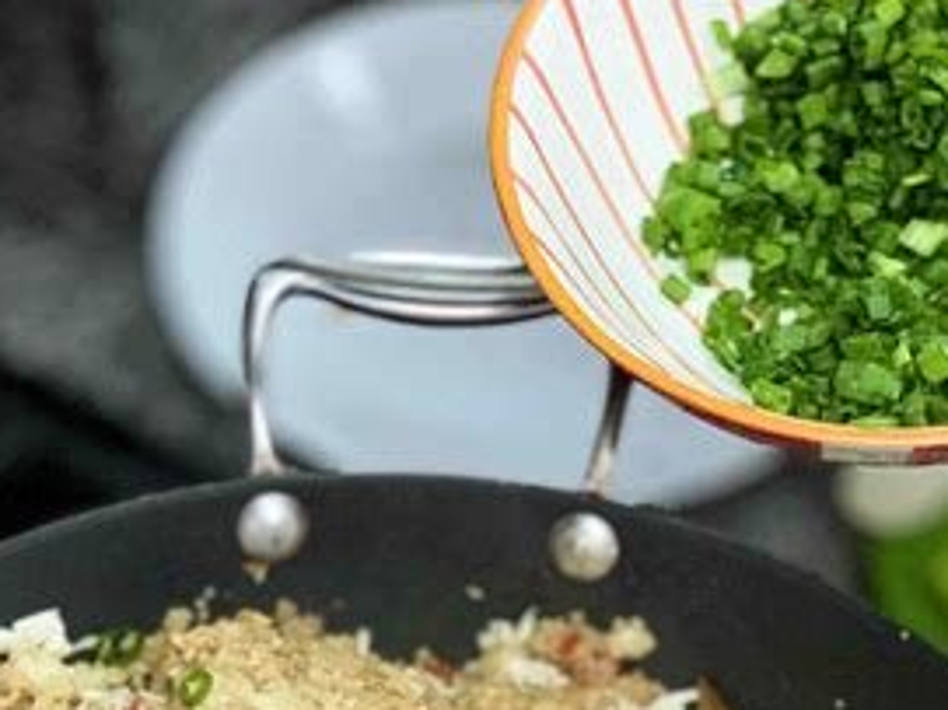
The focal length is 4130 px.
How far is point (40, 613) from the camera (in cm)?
89.7
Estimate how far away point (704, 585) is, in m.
0.914
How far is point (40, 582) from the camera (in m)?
0.894
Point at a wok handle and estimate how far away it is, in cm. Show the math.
Pixel: (418, 306)
Endpoints: (243, 320), (617, 449)
Apparent size = √((617 - 243)² + (449 - 320)²) = 396 px
True size ≈ 8.4 cm
Depth = focal length × true size / apparent size = 4130 × 8.4 / 396 = 87.6 cm
